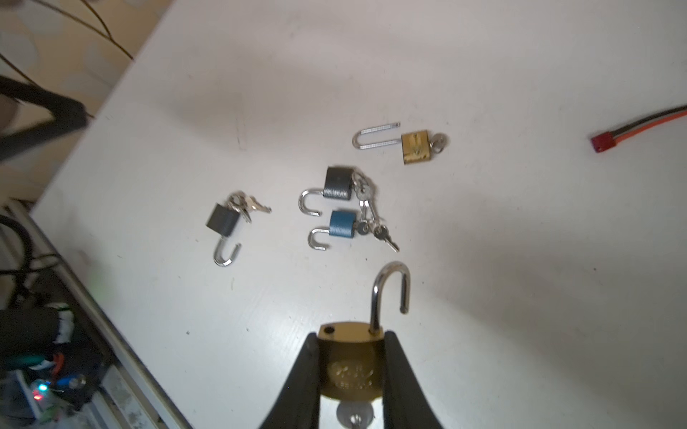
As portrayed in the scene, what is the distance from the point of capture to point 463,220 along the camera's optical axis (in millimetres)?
219

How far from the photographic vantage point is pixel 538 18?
0.823 feet

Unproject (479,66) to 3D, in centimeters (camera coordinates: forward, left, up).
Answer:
(25.4, -13.4, 14.0)

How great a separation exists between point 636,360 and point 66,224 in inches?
26.64

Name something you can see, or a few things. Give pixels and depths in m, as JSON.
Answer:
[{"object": "key", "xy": [355, 414], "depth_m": 0.085}, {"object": "brass padlock", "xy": [349, 371], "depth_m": 0.082}, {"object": "shackle", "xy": [376, 295], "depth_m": 0.106}]

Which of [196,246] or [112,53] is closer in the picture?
[196,246]

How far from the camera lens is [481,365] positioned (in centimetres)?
18.7

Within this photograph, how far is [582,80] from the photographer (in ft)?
0.729

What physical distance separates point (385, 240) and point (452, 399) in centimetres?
12.8

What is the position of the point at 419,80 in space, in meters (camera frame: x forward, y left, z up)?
(0.269, -0.075, 0.135)

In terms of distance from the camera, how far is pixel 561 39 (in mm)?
238

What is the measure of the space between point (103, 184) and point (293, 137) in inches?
12.94

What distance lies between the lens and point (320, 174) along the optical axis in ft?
0.893

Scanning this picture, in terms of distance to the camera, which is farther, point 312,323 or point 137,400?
point 137,400

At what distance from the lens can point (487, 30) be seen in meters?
0.263

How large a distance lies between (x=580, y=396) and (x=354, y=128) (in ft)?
0.928

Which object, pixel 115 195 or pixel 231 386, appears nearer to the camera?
pixel 231 386

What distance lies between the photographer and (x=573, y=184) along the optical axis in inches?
7.97
